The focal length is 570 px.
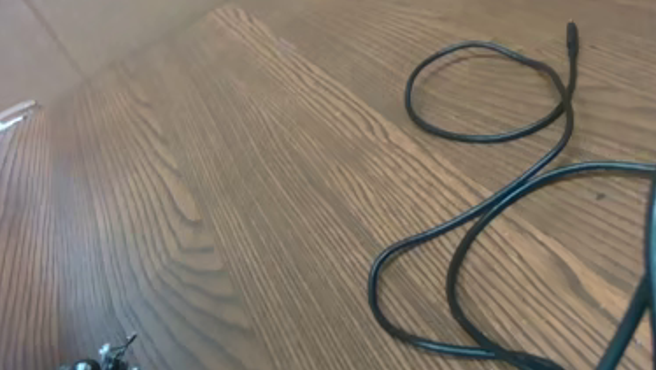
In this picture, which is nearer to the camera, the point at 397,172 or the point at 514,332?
the point at 514,332

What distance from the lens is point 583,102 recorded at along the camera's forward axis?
36.9 cm

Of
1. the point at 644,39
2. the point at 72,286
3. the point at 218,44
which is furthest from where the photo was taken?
the point at 218,44

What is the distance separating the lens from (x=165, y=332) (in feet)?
1.243

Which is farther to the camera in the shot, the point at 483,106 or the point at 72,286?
the point at 72,286

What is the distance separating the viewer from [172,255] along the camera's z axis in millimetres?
437

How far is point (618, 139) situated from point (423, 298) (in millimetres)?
157

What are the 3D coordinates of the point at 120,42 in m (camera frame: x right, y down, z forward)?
(-0.280, -0.195, 0.821)

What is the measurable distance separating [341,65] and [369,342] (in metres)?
0.319

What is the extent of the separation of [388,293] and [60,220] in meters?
0.358

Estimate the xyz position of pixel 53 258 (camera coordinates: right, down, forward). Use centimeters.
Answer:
(-22.5, 6.1, 50.6)

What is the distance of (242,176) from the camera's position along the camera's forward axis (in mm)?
478

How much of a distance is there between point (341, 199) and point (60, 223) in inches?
11.35

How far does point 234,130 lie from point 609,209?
349mm

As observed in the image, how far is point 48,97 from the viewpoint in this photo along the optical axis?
2.686 ft

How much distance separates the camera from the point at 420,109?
1.461 feet

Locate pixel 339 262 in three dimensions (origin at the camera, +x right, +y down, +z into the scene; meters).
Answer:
(0.008, 0.048, 0.357)

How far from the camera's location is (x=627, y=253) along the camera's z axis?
271mm

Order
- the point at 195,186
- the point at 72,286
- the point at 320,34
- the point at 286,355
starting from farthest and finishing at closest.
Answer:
the point at 320,34, the point at 195,186, the point at 72,286, the point at 286,355

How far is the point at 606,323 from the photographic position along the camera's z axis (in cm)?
25.1

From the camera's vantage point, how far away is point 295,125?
50.5cm

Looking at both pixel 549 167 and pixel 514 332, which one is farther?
pixel 549 167

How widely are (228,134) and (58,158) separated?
9.18 inches
